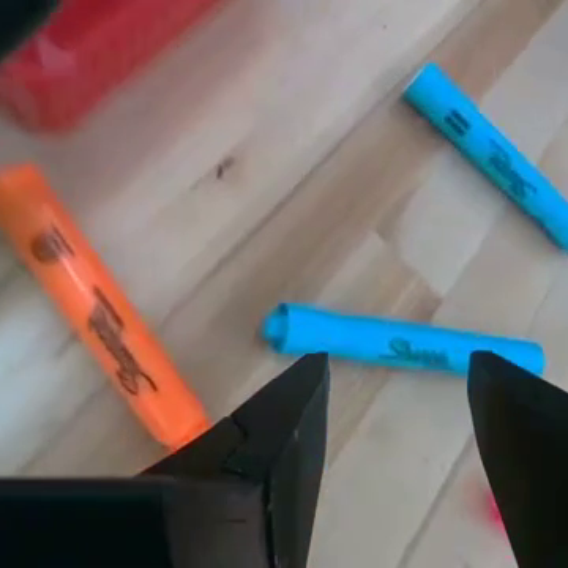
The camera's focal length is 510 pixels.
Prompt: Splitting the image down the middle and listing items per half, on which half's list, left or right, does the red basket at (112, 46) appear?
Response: left

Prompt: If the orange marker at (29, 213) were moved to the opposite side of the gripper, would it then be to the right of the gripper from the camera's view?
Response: yes

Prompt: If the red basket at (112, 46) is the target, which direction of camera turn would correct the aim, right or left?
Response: left

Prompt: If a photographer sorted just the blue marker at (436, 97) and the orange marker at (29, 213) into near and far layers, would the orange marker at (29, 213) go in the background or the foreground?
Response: the foreground

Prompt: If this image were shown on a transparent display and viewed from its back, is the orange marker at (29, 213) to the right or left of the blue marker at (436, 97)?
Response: right

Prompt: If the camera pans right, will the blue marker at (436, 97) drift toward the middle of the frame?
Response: yes

